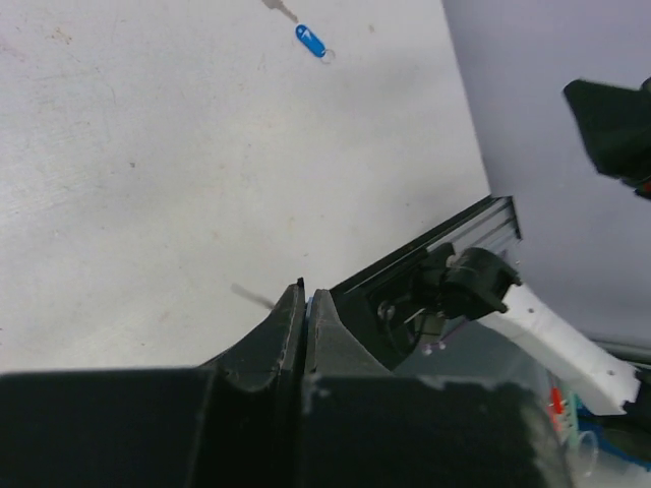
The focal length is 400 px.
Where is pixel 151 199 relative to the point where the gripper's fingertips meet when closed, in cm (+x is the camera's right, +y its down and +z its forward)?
(-17.1, -6.7, 25.8)

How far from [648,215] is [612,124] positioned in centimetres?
42.6

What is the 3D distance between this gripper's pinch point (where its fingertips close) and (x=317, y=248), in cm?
37.5

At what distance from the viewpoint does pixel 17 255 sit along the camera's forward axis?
0.346 m

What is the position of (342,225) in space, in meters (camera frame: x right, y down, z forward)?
(0.026, -0.032, 0.547)

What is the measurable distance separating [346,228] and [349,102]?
0.176 metres

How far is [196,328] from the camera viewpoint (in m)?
0.435

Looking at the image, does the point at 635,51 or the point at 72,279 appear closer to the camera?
the point at 72,279

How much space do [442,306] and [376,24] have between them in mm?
420

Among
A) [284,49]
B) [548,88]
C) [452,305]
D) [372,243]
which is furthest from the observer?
[548,88]

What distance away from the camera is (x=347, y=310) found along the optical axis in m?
0.549

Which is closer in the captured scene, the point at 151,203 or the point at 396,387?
the point at 396,387

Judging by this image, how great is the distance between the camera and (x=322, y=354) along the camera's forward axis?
0.276ft

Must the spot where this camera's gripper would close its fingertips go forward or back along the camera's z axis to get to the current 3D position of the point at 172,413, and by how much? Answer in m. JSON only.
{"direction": "back", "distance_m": 0.117}

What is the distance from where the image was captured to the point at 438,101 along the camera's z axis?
0.664m

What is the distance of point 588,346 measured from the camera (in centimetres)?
48.6

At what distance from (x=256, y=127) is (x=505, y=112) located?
1.575ft

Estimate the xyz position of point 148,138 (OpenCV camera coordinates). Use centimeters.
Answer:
(-17.9, -11.2, 40.6)

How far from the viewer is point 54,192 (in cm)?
36.1

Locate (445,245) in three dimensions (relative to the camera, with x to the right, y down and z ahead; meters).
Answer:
(0.199, -0.005, 0.654)

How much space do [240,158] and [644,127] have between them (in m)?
0.375

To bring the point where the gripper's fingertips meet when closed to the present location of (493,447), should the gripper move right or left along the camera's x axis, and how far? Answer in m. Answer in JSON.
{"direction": "right", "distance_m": 0.018}

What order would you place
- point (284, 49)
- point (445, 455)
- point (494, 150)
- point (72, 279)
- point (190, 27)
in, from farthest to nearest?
1. point (494, 150)
2. point (284, 49)
3. point (190, 27)
4. point (72, 279)
5. point (445, 455)

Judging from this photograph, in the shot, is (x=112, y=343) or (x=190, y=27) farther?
(x=190, y=27)

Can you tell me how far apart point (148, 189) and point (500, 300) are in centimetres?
42.3

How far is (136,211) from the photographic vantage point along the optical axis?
400mm

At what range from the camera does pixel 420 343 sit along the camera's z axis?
2.095 ft
